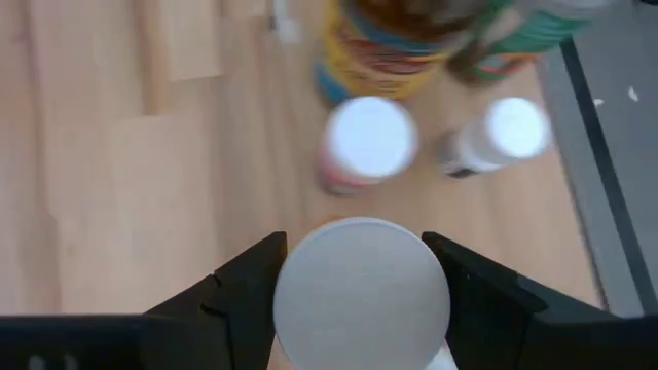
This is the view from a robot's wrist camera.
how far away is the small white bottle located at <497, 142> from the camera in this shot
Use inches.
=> roughly 6.8 in
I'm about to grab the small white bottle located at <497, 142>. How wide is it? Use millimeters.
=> roughly 31 mm
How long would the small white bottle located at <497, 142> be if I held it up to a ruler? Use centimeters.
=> roughly 7.1 cm
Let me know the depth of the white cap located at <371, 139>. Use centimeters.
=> roughly 14.7 cm
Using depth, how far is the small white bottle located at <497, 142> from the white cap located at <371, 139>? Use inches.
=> roughly 2.9 in
